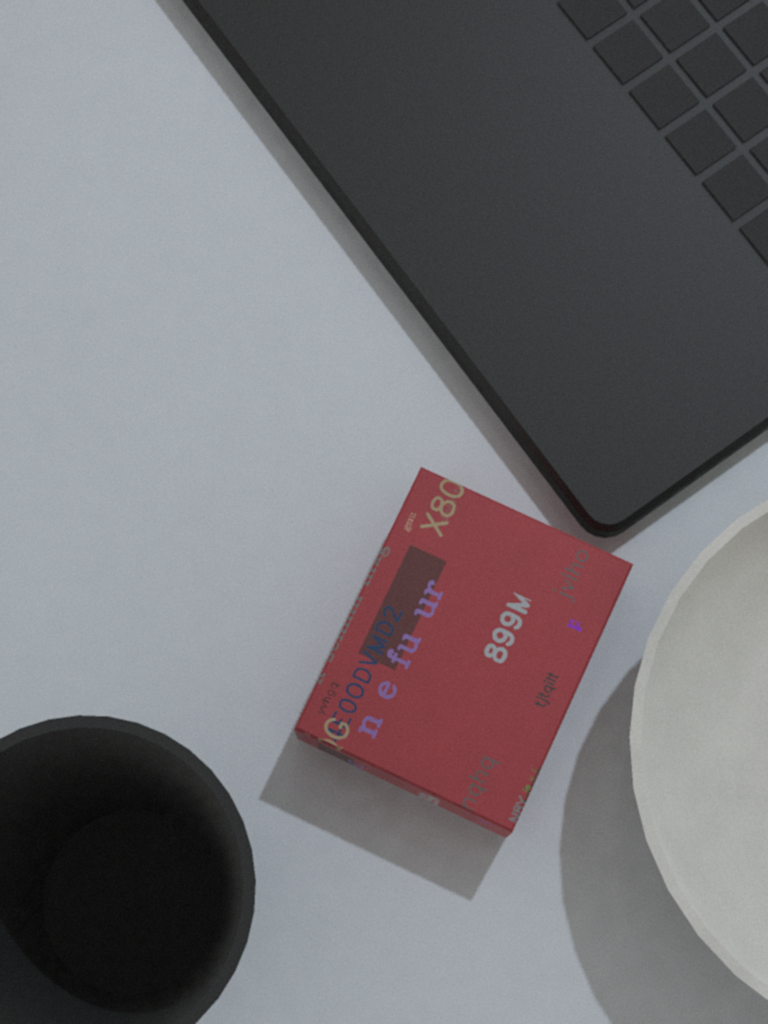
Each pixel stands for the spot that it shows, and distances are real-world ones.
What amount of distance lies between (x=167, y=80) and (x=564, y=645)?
0.746 ft

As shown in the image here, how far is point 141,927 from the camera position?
547mm

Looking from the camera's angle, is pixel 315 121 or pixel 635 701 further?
pixel 315 121

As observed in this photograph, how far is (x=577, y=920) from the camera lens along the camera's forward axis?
553mm

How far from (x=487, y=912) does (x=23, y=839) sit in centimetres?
13.7

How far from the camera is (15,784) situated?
48.4 centimetres

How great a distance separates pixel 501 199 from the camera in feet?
1.941

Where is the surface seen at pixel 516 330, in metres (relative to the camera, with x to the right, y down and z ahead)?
(0.041, -0.056, 0.582)

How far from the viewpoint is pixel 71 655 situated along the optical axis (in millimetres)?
570

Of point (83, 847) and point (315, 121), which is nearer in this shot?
point (83, 847)

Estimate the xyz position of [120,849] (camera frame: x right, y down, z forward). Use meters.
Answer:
(-0.077, 0.099, 0.552)

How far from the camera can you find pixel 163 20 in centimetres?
61.8

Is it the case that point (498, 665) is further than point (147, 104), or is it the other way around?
point (147, 104)

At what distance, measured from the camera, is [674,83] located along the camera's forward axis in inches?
23.62

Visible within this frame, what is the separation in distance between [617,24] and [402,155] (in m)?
0.083

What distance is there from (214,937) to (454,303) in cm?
20.4

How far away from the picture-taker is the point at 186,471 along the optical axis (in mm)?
583

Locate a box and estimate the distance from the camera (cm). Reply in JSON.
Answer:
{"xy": [463, 652], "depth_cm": 54.4}
